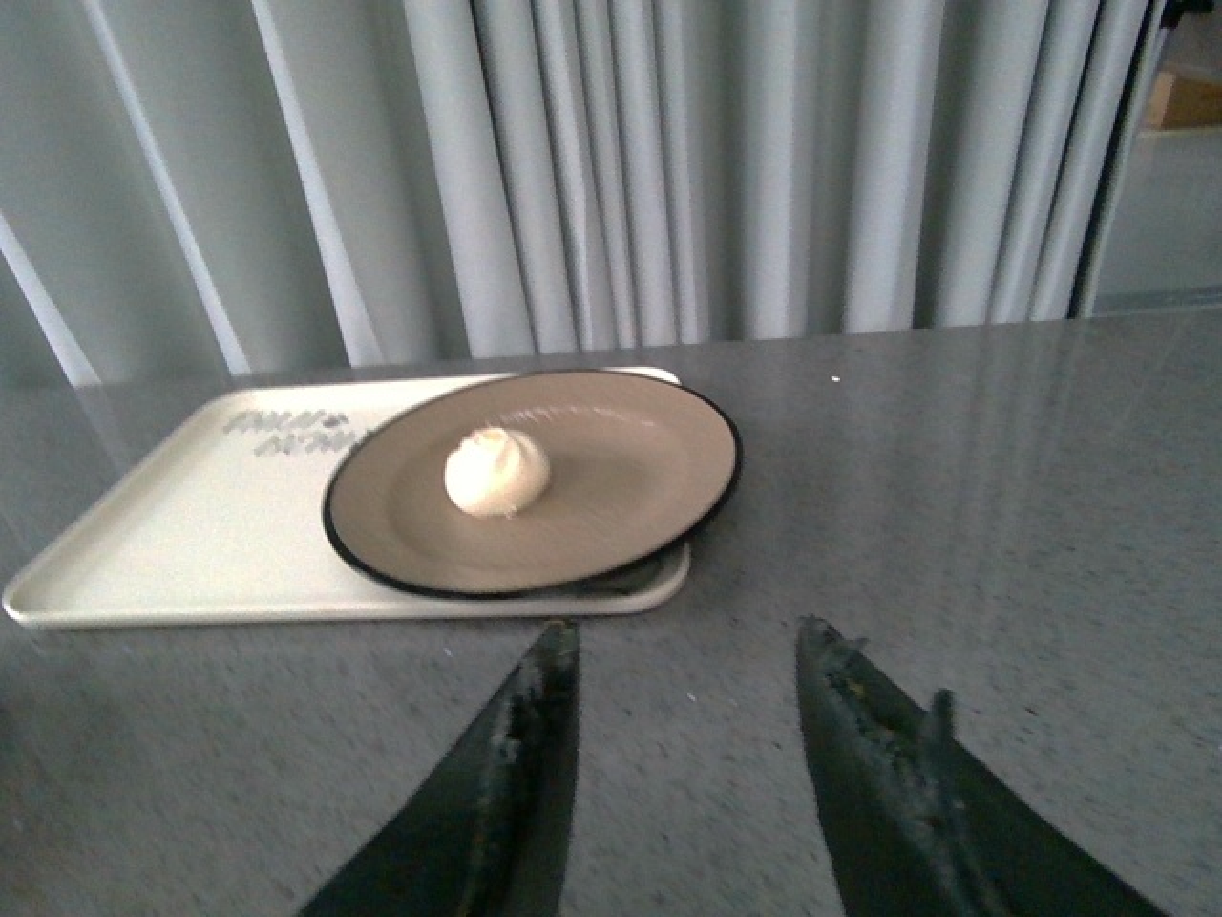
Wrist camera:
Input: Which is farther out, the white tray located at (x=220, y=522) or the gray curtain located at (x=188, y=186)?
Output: gray curtain
